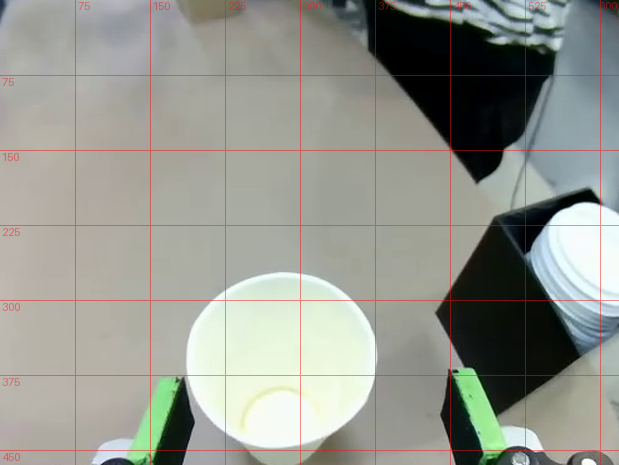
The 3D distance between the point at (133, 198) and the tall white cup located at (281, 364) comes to 26.2cm.
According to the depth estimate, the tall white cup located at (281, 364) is 30.7cm from the camera.
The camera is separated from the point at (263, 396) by 34.0cm.
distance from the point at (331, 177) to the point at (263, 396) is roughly 24.9cm
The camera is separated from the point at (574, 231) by 28.0cm.
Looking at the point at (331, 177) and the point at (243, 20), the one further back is the point at (243, 20).
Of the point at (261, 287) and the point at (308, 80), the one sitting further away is the point at (308, 80).
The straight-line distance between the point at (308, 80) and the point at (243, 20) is 19.7cm.
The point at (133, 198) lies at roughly 46.3cm from the camera.
